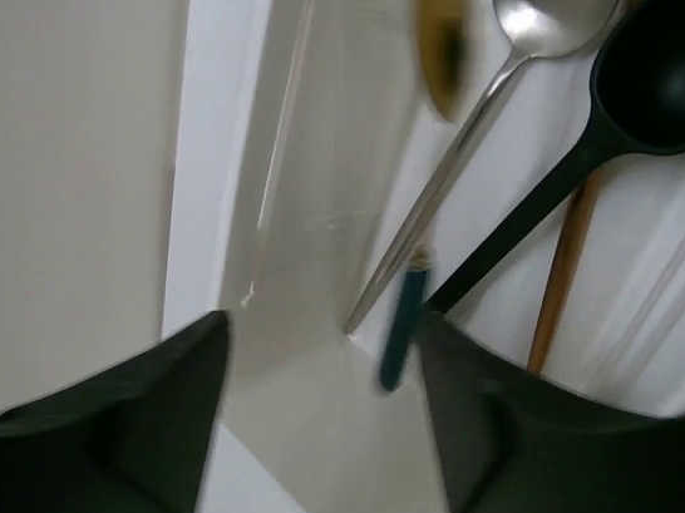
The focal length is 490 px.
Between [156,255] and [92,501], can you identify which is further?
[156,255]

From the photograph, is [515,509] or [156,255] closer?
[515,509]

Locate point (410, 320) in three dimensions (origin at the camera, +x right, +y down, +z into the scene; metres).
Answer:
(0.033, 0.031, 0.236)

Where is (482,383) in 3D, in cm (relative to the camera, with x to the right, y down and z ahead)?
(2.5, 2.3, 8.7)

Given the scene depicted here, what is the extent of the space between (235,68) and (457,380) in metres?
0.267

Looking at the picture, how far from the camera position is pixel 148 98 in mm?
349

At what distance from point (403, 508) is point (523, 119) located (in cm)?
16.3

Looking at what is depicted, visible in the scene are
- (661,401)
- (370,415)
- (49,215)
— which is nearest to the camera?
(661,401)

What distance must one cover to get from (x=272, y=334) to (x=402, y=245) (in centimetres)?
7.5

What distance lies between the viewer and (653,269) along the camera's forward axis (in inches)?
6.76

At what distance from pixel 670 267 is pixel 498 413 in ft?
0.421

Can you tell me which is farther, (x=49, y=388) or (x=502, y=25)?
(x=49, y=388)

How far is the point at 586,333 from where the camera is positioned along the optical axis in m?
0.191

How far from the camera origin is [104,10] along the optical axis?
30.4 cm

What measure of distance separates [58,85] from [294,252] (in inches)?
8.08

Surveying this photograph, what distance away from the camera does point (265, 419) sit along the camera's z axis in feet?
0.723

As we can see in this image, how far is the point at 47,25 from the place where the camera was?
0.936 ft

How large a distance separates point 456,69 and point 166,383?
167 mm

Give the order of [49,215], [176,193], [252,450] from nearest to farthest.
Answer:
[252,450] < [49,215] < [176,193]

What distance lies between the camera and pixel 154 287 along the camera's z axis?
420mm

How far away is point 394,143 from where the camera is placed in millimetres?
226

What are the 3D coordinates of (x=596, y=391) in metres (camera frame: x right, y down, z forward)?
(0.099, 0.053, 0.190)

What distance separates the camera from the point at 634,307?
0.178 metres
